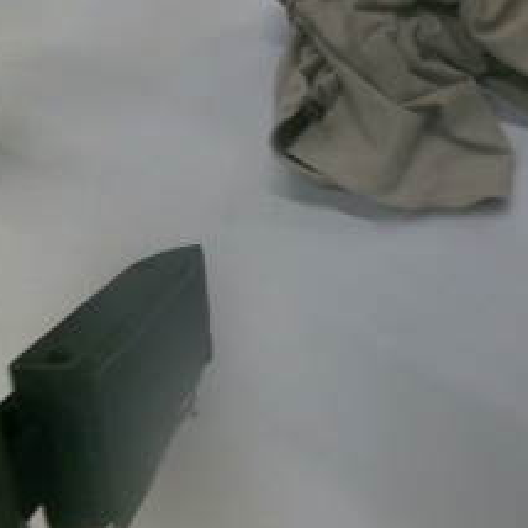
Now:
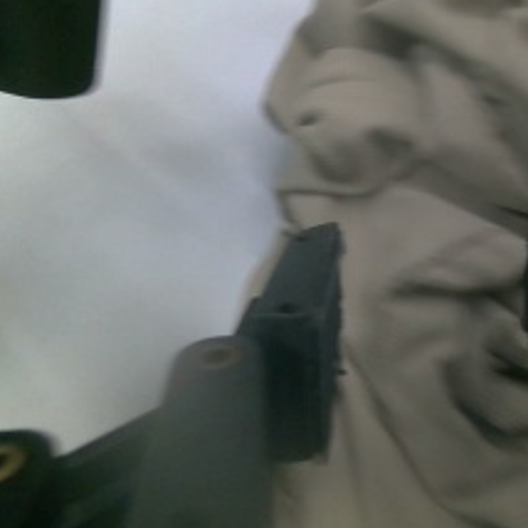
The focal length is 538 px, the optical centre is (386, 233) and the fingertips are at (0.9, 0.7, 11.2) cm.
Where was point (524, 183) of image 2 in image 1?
out of view
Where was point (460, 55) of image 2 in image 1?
out of view
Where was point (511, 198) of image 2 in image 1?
out of view
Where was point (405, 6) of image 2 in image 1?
out of view
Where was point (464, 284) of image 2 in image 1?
[393, 1]
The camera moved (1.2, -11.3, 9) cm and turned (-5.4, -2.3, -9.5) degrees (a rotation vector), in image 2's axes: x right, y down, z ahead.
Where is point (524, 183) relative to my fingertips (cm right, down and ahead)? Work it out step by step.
Same point in image 1: out of view, so can't triangulate
Depth ≈ 10.4 cm
Right of the camera = (x - centre x) * depth / focal length = (524 - 386) * 10.4 / 538 = 2.7 cm
Down from the camera = (y - centre y) * depth / focal length = (183 - 233) * 10.4 / 538 = -1.0 cm
From the fingertips = (right, down, depth) - fingertips = (2.7, -1.0, 10.4) - (0.9, 0.7, 11.2) = (1.8, -1.7, -0.8) cm
If I closed now, would that point be between the fingertips? no
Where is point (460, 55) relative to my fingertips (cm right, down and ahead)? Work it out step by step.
Same point in image 1: out of view, so can't triangulate
Depth ≈ 11.2 cm
Right of the camera = (x - centre x) * depth / focal length = (460 - 386) * 11.2 / 538 = 1.5 cm
Down from the camera = (y - centre y) * depth / focal length = (55 - 233) * 11.2 / 538 = -3.7 cm
From the fingertips = (right, down, depth) - fingertips = (1.5, -3.7, 11.2) - (0.9, 0.7, 11.2) = (0.6, -4.4, 0.0) cm
If I closed now, would that point be between the fingertips? no
